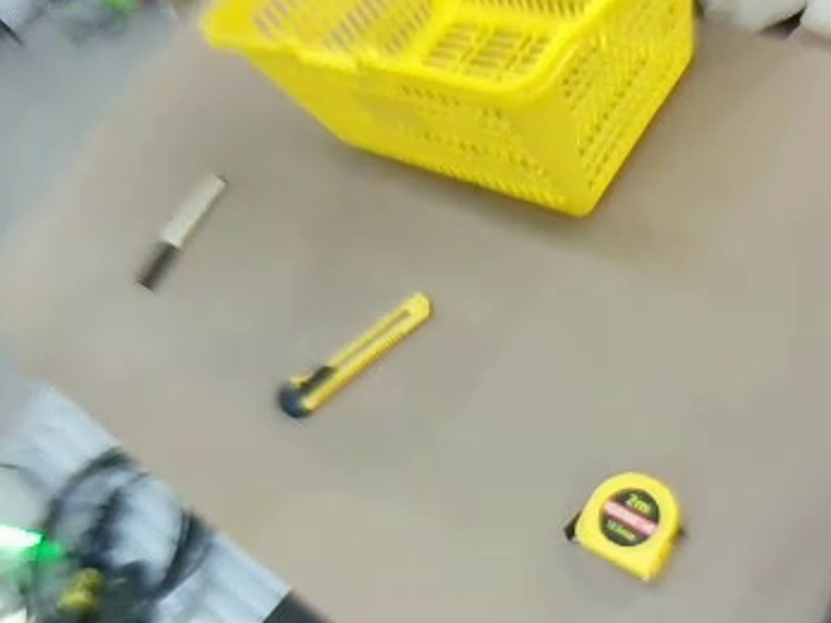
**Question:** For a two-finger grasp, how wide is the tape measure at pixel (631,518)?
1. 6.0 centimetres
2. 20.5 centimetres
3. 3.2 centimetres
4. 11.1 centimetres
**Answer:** 1.

